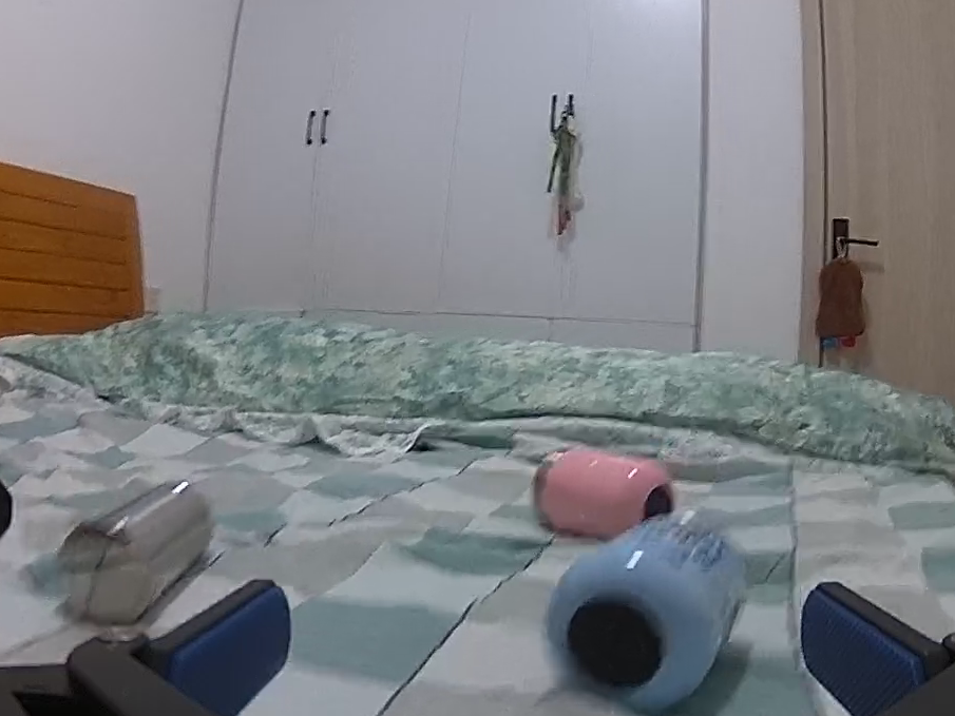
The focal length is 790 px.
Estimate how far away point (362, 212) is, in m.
2.462
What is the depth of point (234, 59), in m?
2.558
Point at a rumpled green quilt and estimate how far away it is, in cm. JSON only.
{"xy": [505, 370], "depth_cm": 118.6}
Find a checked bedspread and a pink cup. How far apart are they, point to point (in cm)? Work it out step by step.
Checked bedspread: pixel (442, 539), depth ≈ 62.1 cm
Pink cup: pixel (603, 491), depth ≈ 65.4 cm
Difference across the image ≈ 13.5 cm
Depth difference = 65.4 − 62.1 = 3.3 cm
Straight-line distance = √(difference across the image² + depth difference²) = √(13.5² + 3.3²) = 13.9 cm
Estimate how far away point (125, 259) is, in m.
2.096
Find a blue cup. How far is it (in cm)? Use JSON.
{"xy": [648, 629], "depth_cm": 31.9}
